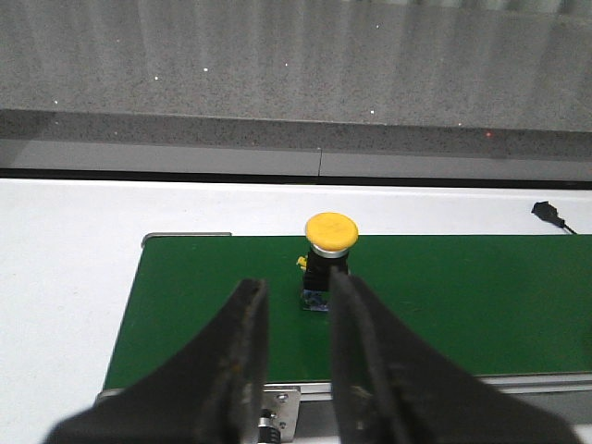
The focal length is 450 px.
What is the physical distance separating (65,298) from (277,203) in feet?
0.85

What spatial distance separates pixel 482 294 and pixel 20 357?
0.39 meters

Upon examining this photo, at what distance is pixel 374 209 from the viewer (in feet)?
1.91

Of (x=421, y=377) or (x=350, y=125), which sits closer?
(x=421, y=377)

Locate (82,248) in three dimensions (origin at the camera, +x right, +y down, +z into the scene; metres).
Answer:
(-0.230, 0.050, 0.490)

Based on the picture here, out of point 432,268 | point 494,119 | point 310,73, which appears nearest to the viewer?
point 432,268

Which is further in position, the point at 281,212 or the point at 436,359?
the point at 281,212

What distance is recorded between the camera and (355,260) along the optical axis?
1.317ft

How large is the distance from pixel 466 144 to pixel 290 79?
263 millimetres

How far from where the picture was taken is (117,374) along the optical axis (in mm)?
301

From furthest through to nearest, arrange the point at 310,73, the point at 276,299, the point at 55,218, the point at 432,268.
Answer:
the point at 310,73 → the point at 55,218 → the point at 432,268 → the point at 276,299

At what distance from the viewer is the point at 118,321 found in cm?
41.7

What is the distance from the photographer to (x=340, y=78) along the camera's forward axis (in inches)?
26.81

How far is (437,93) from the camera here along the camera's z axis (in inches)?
25.66

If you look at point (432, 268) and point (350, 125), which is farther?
point (350, 125)

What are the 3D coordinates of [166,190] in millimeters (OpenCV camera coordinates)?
(-168, -15, 586)

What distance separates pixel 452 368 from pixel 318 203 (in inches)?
19.97

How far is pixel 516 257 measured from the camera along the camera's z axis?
1.369 feet

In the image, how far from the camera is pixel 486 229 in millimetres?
562

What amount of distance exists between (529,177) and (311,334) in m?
0.45

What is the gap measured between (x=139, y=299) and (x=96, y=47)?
1.640ft

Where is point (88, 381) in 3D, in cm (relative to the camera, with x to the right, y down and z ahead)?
(-16.8, 14.5, 36.9)

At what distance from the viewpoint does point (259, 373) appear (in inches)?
3.84
